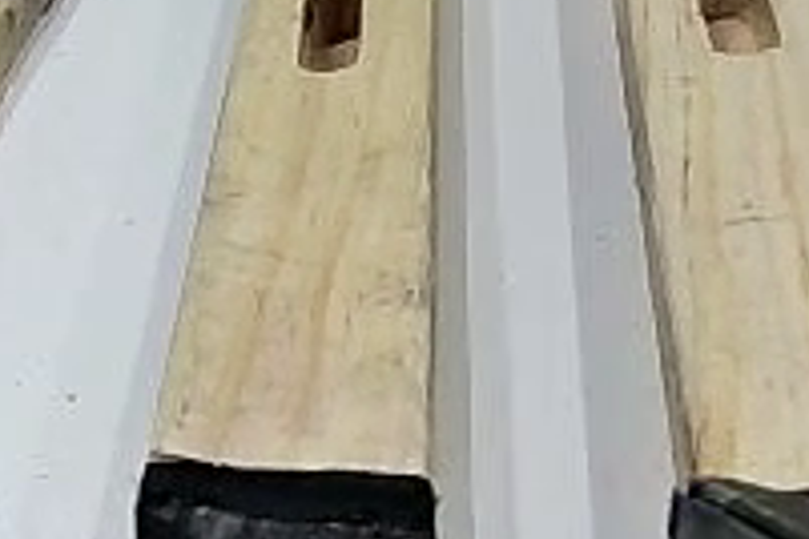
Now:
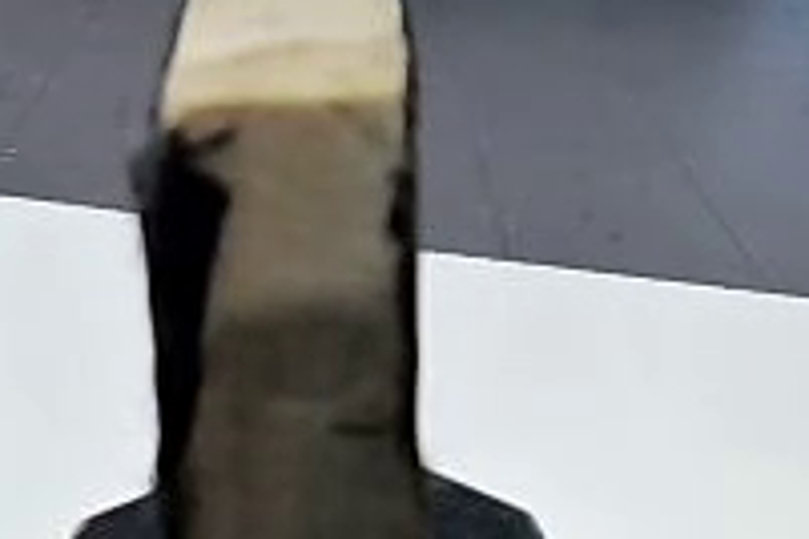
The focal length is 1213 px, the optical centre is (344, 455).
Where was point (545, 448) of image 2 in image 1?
out of view
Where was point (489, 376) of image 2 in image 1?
out of view
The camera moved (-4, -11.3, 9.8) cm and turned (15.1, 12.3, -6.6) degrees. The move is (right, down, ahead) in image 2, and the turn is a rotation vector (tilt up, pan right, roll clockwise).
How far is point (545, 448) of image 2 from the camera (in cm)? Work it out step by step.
Match in image 1: out of view, so can't triangulate
Depth ≈ 31.2 cm
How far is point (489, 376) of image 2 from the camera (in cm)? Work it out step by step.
Match in image 1: out of view, so can't triangulate
Depth ≈ 33.8 cm
